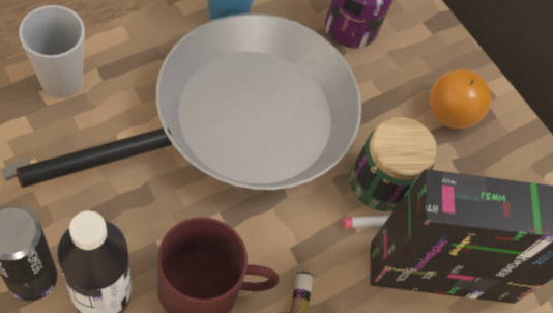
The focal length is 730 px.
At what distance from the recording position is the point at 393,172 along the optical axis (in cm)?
77.6

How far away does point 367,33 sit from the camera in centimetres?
92.9

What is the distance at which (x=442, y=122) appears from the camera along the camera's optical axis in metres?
0.905

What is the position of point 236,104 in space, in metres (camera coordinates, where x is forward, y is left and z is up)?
(0.889, 0.049, 0.064)

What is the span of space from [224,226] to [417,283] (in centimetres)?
22.5

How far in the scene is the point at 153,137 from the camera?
0.802 meters

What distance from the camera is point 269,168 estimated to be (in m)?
0.855

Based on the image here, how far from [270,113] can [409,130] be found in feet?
0.581

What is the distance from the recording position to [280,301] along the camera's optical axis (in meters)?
0.785

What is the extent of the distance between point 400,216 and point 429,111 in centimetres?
24.2

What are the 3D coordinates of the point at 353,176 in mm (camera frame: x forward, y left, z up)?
(845, -88, -23)

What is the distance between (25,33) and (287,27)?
0.314 m

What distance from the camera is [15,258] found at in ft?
2.066

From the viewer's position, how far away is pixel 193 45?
0.886m

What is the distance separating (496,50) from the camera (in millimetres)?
1177

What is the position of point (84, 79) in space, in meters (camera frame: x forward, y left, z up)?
(0.879, 0.234, 0.094)
